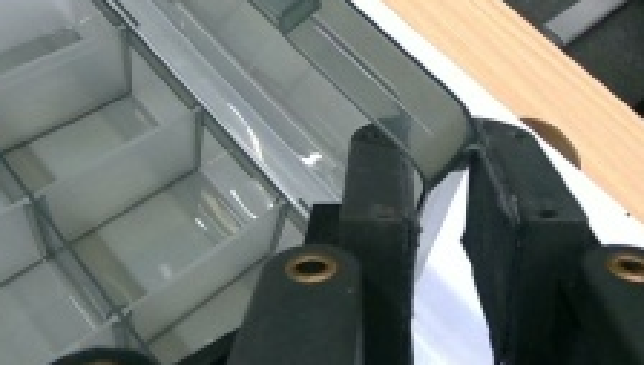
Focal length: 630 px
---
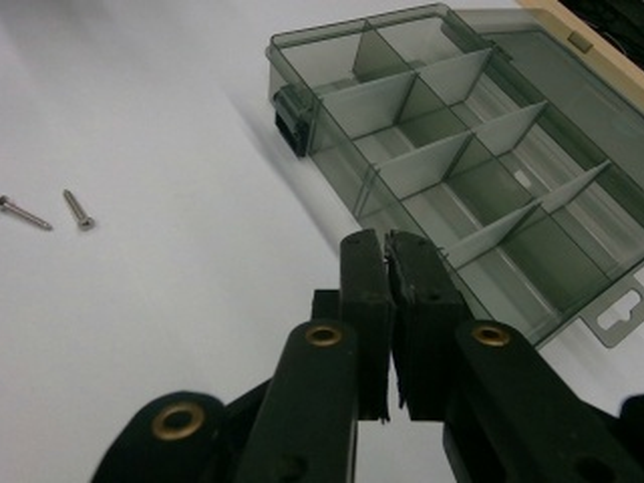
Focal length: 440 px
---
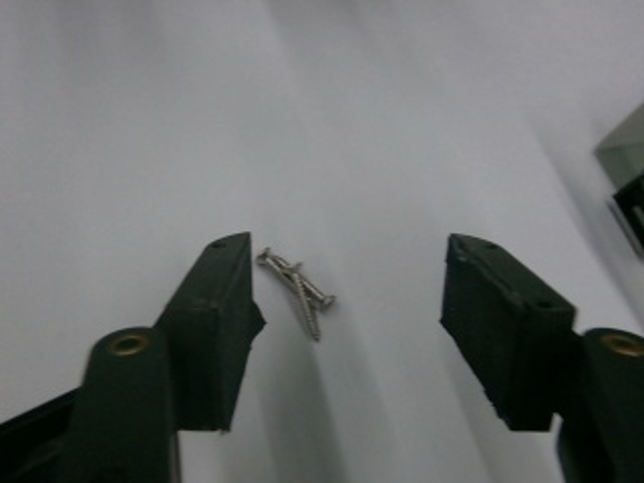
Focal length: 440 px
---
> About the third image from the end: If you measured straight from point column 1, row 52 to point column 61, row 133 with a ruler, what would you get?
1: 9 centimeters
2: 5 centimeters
2
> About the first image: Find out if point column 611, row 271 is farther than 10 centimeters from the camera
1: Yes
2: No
2
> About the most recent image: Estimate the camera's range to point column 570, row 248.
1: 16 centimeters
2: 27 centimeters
1
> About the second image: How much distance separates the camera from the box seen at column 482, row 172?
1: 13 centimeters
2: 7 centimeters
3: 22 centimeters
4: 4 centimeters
3
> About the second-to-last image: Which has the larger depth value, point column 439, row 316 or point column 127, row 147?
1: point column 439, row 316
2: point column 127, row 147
2
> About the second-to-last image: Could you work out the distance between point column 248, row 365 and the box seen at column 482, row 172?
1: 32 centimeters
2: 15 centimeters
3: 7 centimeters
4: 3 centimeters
2
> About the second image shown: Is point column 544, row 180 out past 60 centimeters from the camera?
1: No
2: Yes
1
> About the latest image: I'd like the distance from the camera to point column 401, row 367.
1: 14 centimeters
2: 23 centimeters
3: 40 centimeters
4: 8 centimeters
1
